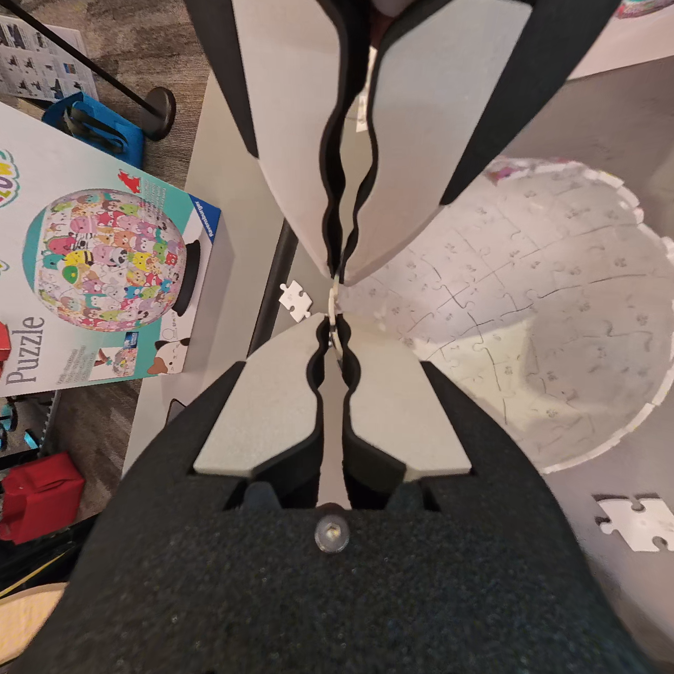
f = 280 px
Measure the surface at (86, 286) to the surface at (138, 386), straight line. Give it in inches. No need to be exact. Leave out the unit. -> 63
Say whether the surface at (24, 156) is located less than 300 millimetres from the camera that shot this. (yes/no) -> Yes
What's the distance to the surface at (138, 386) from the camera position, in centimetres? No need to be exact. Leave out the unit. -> 154
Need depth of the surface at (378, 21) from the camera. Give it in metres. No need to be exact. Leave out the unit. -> 0.08
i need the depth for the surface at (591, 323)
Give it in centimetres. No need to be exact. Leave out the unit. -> 13
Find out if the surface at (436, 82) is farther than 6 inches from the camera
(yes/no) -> No
